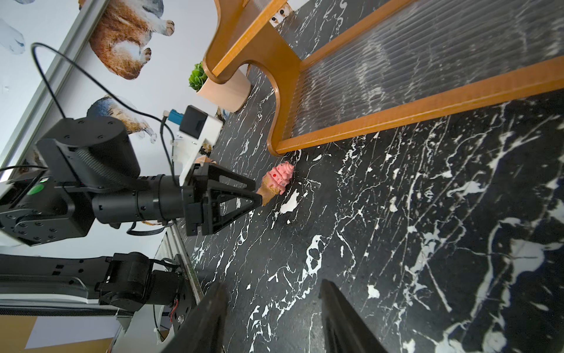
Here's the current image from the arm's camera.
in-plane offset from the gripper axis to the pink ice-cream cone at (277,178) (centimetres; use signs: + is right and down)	(0.3, 4.2)
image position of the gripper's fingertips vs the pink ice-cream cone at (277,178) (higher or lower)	lower
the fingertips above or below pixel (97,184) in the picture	below
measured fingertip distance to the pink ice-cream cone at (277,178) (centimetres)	20.3
